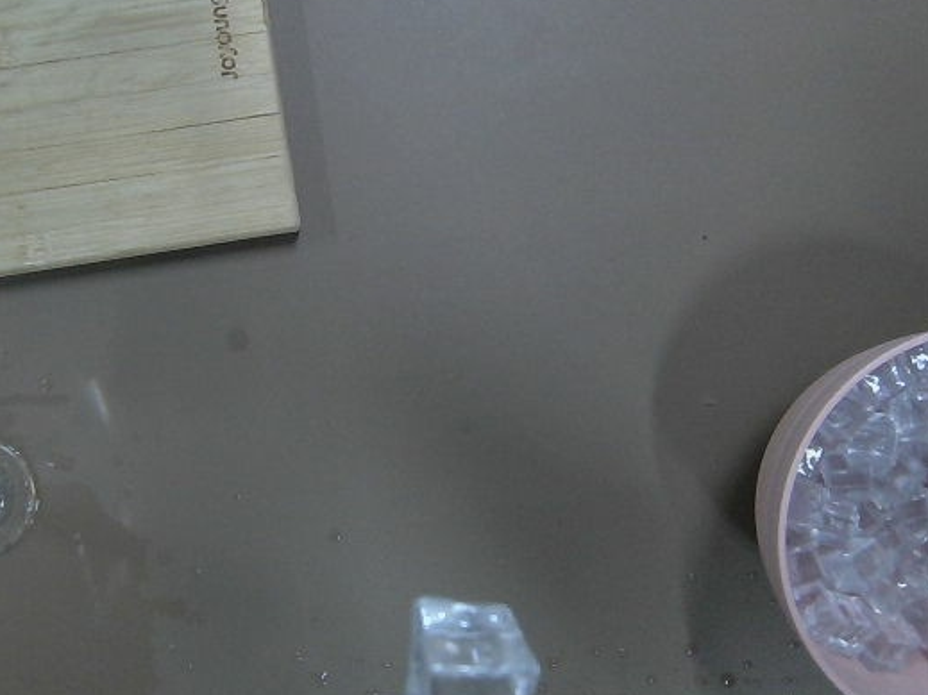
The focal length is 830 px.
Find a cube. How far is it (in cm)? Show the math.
Position in the image: (471, 660)
Endpoints: (410, 663), (539, 663)
Size in pixels = 539 - 410 = 129 px
Real size: about 2.4 cm
Depth = focal length * real size / size in pixels = 830 * 2.4 / 129 = 15.4 cm
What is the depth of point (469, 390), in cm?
46.8
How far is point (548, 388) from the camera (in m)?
0.469
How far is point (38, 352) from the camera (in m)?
0.465
